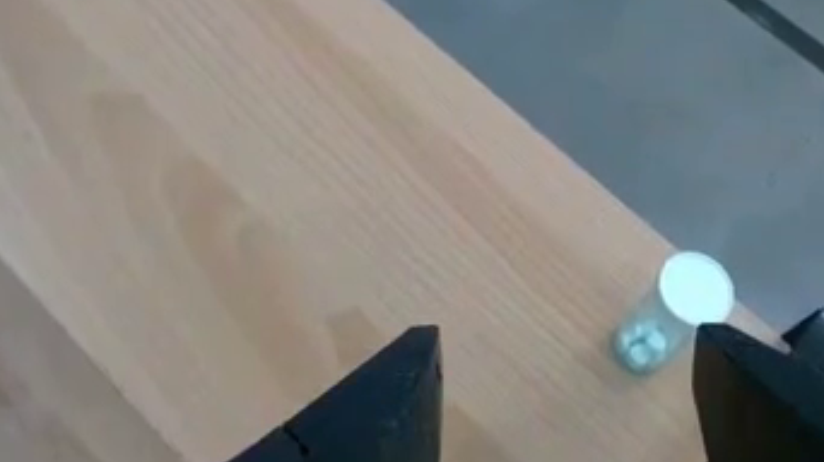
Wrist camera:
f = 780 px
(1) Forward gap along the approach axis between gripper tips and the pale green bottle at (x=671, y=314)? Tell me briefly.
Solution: The pale green bottle at (x=671, y=314) is 13.5 cm ahead.
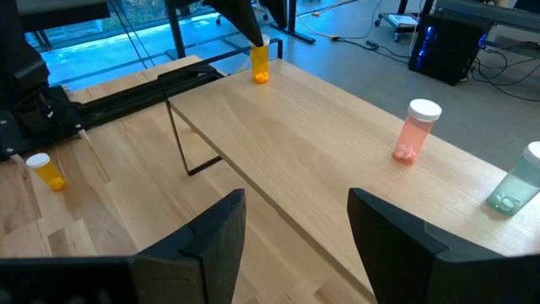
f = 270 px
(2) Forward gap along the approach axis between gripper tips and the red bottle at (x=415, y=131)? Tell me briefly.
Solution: The red bottle at (x=415, y=131) is 14.7 cm ahead.
